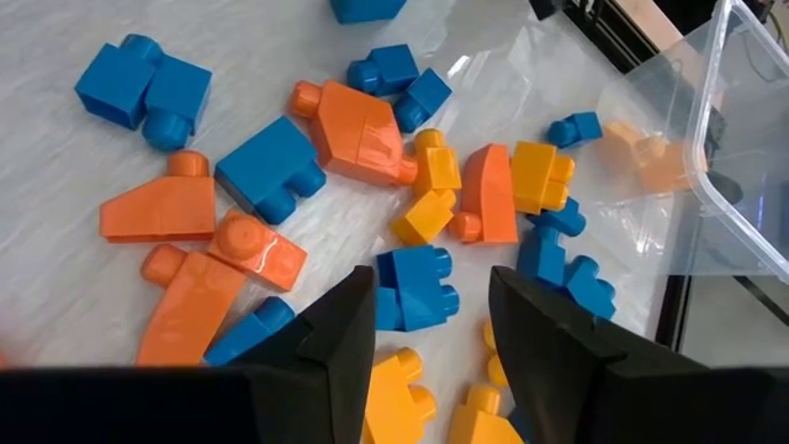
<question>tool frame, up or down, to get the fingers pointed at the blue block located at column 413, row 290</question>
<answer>To aim directly at the blue block located at column 413, row 290, the end effector must shift, in its own frame, down.</answer>
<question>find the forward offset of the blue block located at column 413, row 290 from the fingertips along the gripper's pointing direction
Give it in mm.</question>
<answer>The forward distance from the fingertips along the tool axis to the blue block located at column 413, row 290 is 180 millimeters.</answer>
